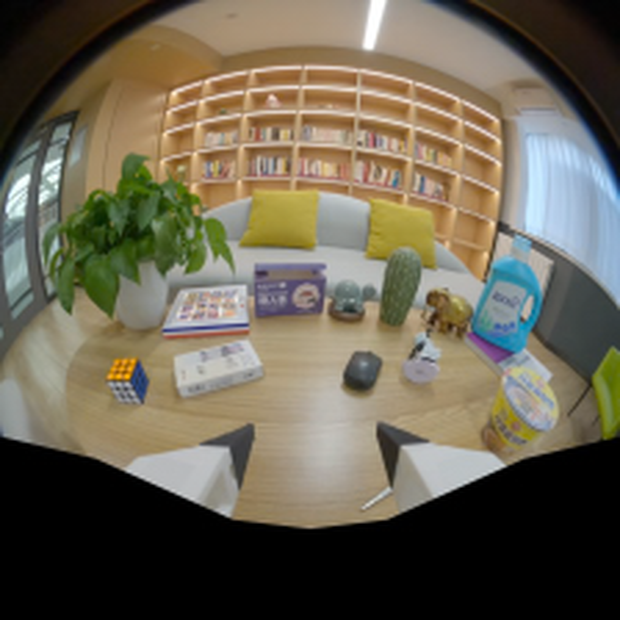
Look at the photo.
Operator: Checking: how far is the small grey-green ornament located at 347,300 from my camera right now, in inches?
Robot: I'd say 21.4 in.
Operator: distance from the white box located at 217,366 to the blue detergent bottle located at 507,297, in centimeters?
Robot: It comes to 61.4 cm.
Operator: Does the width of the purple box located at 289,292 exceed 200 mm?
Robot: No.
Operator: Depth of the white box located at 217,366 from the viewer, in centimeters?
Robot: 36.1 cm from the camera.
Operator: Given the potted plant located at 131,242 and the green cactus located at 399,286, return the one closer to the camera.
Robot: The nearer one is the potted plant.
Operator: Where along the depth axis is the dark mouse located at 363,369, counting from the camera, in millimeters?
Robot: Depth: 376 mm.
